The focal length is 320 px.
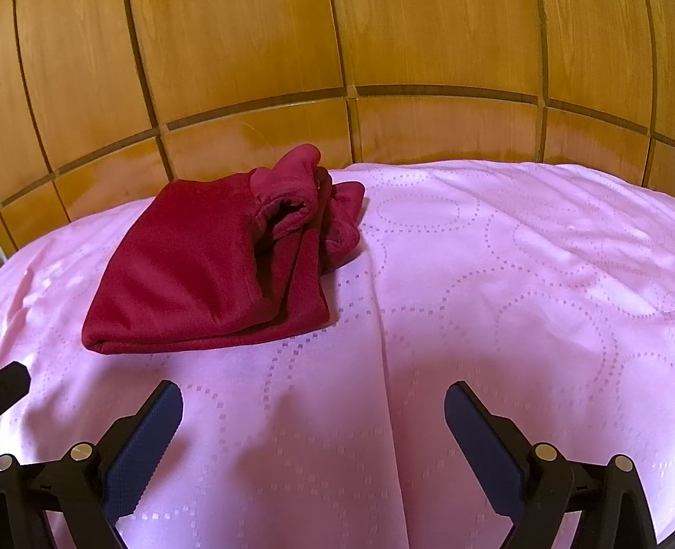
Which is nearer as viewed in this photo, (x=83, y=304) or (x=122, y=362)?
(x=122, y=362)

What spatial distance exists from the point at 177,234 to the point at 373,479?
24.9 centimetres

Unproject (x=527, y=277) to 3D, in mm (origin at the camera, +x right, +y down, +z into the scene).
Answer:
(176, 1, 260)

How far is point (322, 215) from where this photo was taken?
10.87 inches

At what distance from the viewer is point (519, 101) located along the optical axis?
0.504 meters

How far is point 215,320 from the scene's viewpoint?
199 mm

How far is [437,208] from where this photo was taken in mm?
379

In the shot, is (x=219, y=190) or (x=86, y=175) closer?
(x=219, y=190)

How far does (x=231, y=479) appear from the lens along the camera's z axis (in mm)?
142

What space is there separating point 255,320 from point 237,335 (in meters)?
0.025

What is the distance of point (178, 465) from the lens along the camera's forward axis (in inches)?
5.78

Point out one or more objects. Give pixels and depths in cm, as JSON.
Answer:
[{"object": "bedspread", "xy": [550, 285], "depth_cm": 24.9}]

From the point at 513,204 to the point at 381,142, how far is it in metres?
0.285

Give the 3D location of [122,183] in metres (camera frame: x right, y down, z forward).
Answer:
(-0.489, -0.219, 0.599)

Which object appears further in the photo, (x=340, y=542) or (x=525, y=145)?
(x=525, y=145)

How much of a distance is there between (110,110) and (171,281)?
575 millimetres

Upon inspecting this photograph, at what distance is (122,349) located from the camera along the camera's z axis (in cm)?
21.8

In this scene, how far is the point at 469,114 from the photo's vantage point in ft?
1.743
